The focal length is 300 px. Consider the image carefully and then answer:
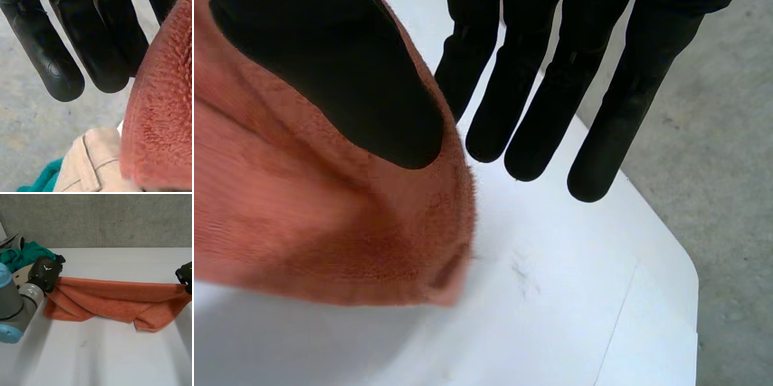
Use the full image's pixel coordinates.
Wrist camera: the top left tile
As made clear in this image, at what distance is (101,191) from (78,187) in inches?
0.89

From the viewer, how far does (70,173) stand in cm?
24.5

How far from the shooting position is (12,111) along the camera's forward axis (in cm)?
59.8

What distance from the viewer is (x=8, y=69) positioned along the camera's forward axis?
59.3 centimetres

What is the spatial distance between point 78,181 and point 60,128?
387 mm

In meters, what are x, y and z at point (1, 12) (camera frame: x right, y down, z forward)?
(-0.174, -0.156, 0.585)

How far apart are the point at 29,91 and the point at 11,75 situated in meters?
0.04

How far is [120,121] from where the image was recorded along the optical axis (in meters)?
0.64

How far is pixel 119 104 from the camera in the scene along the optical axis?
25.12 inches

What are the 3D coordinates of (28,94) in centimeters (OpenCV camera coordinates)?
(-12.8, -0.2, 60.2)

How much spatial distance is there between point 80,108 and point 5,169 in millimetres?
183

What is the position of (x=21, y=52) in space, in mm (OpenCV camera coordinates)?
(-139, -83, 595)

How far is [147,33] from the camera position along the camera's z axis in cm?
64.3

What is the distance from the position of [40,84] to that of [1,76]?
0.07 metres

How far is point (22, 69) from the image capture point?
1.959 ft

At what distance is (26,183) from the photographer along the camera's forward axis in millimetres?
610

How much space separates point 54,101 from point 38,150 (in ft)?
0.33

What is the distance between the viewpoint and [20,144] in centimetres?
60.4
